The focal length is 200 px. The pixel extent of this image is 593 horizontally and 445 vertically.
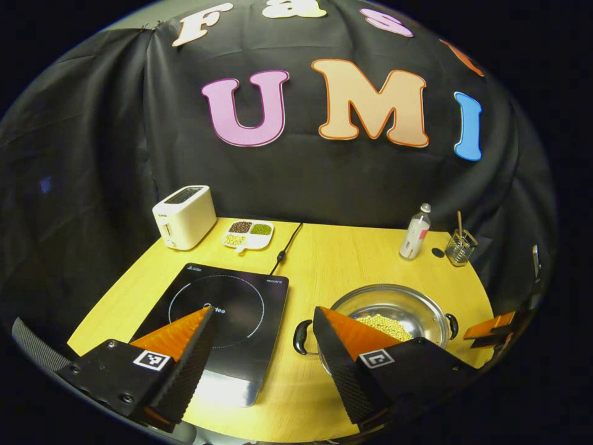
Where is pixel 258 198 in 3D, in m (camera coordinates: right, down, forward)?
(-0.129, -0.093, 0.662)

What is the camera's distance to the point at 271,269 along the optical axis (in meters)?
0.499

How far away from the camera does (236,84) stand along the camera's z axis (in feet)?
1.455

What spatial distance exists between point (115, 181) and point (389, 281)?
98.5 centimetres

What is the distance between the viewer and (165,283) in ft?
1.378

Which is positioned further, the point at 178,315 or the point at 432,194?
the point at 432,194

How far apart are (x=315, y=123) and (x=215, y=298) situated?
56.5 cm

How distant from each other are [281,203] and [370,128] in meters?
0.400

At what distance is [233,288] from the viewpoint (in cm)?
37.8

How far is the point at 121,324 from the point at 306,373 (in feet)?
1.424

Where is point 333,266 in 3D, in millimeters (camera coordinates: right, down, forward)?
(103, 133, 512)

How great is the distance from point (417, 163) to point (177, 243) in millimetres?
803

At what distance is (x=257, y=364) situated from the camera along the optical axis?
231mm

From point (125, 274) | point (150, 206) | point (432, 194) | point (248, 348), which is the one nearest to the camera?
point (248, 348)

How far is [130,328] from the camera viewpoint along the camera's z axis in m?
0.265

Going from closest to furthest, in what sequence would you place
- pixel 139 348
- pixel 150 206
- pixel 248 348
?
pixel 139 348
pixel 248 348
pixel 150 206

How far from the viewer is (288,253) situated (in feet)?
1.831

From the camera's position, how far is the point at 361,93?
1.379ft

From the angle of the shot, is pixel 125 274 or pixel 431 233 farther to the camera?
pixel 431 233

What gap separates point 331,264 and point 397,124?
0.497 meters

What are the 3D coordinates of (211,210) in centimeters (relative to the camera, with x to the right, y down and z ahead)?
(-29.1, -4.9, 63.4)

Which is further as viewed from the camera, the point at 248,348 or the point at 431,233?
the point at 431,233

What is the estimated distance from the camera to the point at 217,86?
0.447 meters
